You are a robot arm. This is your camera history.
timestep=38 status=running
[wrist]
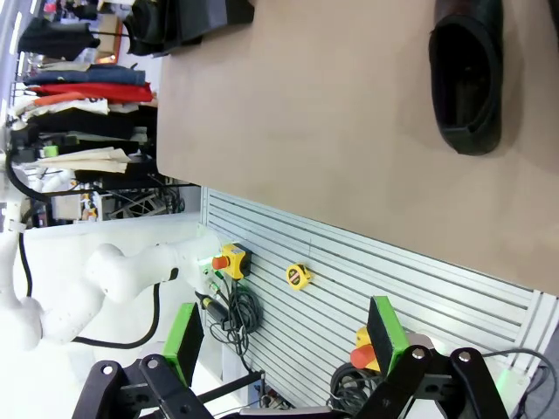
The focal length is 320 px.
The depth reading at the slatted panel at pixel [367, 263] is 0.61 m.
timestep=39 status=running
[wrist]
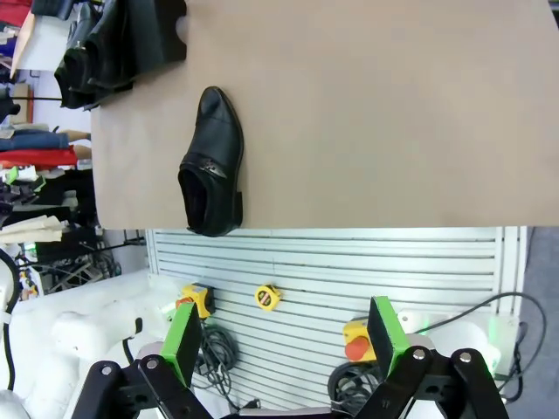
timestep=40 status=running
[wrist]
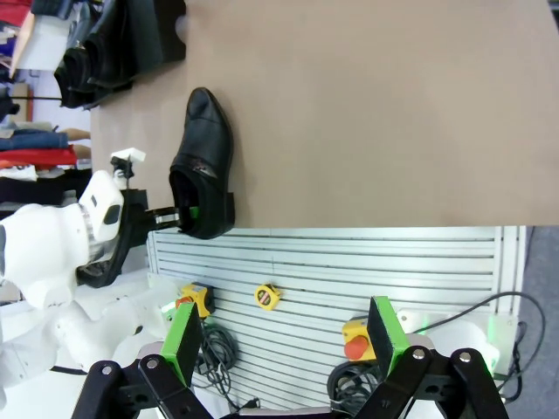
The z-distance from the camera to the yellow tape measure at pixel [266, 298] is 0.74 m.
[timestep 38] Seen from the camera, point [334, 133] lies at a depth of 0.47 m.
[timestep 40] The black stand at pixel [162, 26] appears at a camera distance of 0.55 m.
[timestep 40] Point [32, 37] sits 2.06 m from the camera.
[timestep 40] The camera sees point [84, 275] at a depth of 0.40 m.
